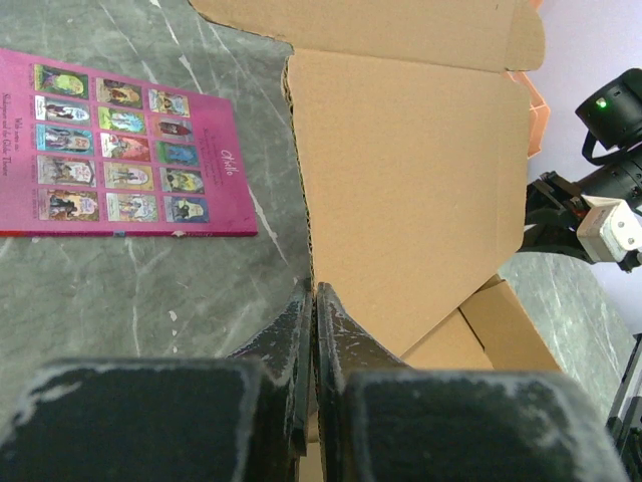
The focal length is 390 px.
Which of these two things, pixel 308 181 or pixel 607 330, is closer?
pixel 308 181

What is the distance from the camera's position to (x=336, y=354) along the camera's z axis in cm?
8.1

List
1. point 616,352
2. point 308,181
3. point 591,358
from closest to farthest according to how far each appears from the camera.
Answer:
point 308,181
point 591,358
point 616,352

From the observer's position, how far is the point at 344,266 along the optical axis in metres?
0.196

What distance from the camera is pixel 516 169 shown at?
34.2 centimetres

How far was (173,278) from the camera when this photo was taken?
0.261 m

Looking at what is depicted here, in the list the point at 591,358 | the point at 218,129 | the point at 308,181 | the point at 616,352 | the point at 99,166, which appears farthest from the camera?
the point at 616,352

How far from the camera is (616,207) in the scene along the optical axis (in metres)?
0.359

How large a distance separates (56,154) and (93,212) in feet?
0.145

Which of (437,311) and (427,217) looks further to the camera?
(437,311)

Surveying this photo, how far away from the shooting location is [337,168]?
18.5 cm

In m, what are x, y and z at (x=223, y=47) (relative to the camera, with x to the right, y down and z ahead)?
(-0.097, -0.197, 0.392)

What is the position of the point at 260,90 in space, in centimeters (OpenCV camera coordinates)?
(-6.0, -15.4, 39.4)

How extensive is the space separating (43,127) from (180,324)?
0.153 meters

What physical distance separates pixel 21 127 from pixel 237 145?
0.492 feet

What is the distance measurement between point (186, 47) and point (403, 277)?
0.967 feet

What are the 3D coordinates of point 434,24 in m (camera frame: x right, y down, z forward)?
(0.066, -0.126, 0.224)

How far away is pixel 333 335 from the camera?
0.308 ft

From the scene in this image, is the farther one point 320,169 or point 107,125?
point 107,125

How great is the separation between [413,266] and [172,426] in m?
0.221

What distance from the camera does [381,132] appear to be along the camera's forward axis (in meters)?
0.205

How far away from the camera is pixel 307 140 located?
0.563 ft

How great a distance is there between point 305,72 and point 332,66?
16mm
